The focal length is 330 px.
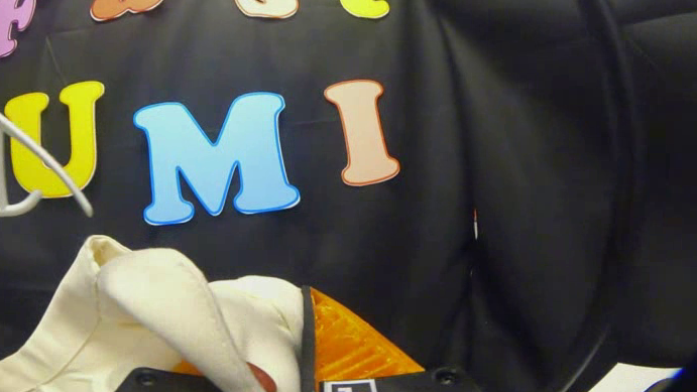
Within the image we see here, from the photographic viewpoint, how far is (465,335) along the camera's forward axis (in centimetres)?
94.7

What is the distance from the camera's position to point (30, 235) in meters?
0.464

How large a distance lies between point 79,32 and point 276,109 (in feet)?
1.895

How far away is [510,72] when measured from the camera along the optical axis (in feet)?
2.299

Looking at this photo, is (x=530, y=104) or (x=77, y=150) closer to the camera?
(x=77, y=150)

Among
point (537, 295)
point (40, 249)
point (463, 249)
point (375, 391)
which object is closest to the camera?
point (375, 391)

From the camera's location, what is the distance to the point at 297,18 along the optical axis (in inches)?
27.91

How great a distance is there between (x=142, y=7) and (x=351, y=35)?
0.570m

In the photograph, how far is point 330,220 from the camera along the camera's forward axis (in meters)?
0.767

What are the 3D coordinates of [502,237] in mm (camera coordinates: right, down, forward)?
(410, 134, 784)

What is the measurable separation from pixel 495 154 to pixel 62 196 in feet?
3.464

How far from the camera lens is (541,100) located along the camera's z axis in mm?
643

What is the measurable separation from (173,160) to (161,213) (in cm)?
13.1

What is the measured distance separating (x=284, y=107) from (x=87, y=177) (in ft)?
1.621

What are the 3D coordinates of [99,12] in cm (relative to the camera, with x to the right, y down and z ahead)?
(-61.7, -51.1, 50.1)

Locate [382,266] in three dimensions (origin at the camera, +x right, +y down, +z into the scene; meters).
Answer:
(0.095, 0.215, 0.845)

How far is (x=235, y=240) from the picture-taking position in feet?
2.202

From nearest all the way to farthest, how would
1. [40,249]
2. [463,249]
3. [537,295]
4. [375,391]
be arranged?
[375,391] < [40,249] < [537,295] < [463,249]

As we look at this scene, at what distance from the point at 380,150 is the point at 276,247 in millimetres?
366

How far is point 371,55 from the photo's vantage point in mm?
792

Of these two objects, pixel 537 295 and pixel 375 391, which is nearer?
pixel 375 391

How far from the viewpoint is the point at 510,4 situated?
1.981ft

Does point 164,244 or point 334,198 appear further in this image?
point 334,198
